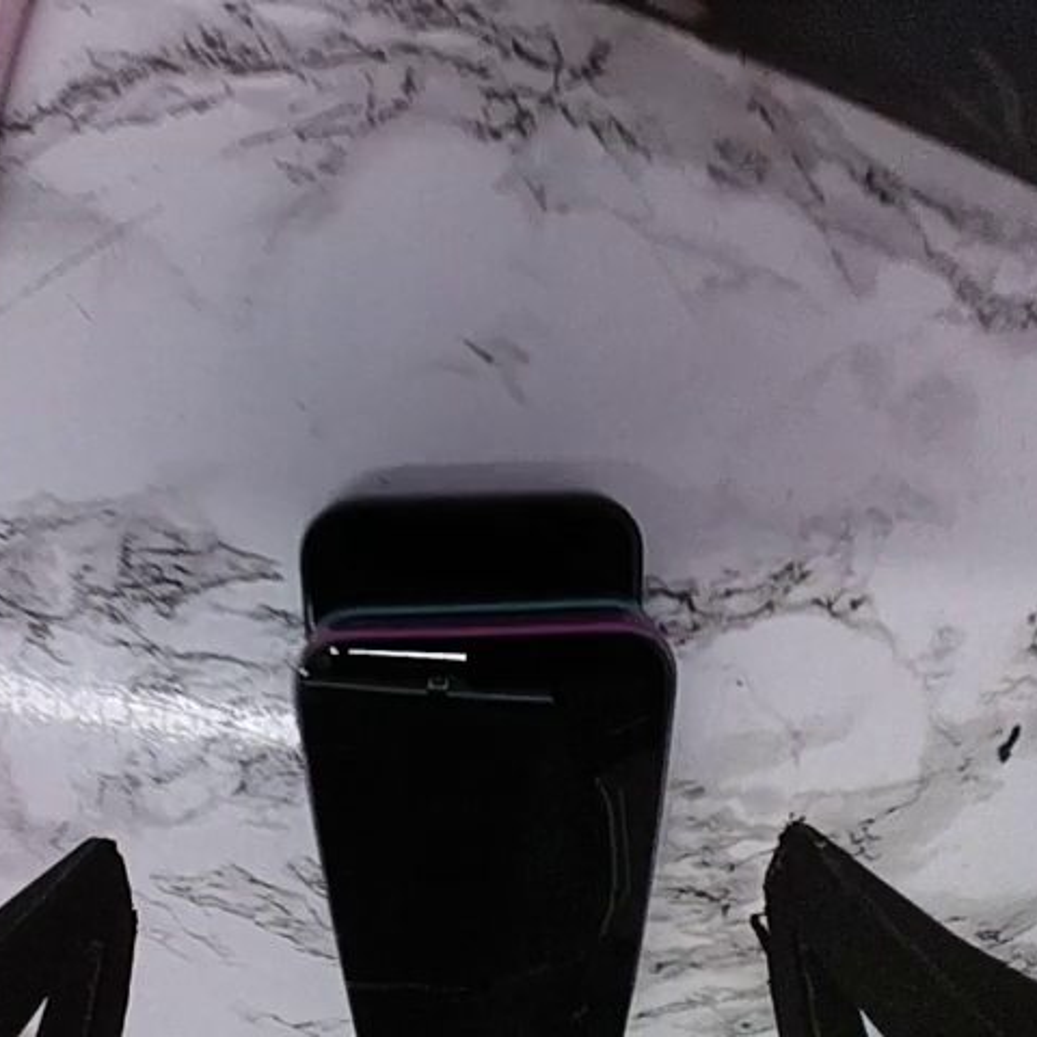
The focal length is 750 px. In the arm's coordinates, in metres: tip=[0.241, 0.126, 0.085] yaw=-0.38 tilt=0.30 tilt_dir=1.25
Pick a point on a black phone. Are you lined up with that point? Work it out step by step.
Black phone: pixel (519, 549)
Where the gripper would land: (452, 739)
Offset right in the picture ≈ 0.014 m
Offset up in the picture ≈ 0.036 m
Picture right, in the arm's axes = (cos(yaw), sin(yaw)) = (cos(-0.38), sin(-0.38)) = (0.929, -0.371)
Picture up, in the arm's axes = (-sin(yaw), cos(yaw)) = (0.371, 0.929)
Move = offset right × picture right + offset up × picture up = 0.014 × (0.929, -0.371) + 0.036 × (0.371, 0.929) = (0.026, 0.028) m
Target = tip + move = (0.241, 0.126) + (0.026, 0.028) = (0.267, 0.154) m
Distance to move = √(0.026² + 0.028²) = 0.038 m
Lined up (within 0.02 m)? 0.038 ≥ 0.02, so no
